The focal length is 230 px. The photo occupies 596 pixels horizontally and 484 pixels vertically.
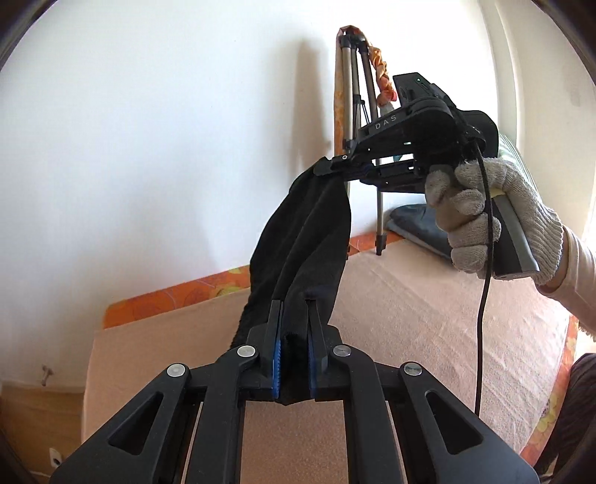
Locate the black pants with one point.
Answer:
[304,238]

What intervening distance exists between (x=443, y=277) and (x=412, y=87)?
397 millimetres

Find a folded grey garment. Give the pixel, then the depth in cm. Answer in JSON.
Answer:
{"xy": [414, 223], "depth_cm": 49.7}

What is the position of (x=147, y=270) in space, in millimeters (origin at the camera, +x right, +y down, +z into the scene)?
(-293, 43, 387)

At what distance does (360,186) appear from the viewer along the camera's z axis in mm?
517

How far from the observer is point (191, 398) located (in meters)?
0.059

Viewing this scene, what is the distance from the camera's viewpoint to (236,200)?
41.0 cm

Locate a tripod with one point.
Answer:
(357, 123)

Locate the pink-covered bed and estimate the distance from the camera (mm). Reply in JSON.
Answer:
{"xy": [402, 298], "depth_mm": 364}

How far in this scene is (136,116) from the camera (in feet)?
0.845

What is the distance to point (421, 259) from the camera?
1.521 ft

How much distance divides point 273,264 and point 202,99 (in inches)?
12.32

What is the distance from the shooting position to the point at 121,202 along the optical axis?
12.21 inches

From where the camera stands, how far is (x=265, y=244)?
0.201 m

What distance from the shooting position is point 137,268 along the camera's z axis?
37.5cm

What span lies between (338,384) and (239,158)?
391 millimetres

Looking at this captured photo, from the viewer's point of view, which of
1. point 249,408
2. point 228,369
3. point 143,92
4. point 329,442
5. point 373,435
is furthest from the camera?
point 143,92

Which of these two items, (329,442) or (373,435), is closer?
(373,435)

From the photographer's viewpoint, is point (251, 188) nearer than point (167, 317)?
No

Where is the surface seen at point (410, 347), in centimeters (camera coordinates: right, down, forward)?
(16.2, 13.7, 27.2)

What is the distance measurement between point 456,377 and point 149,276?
0.551 m
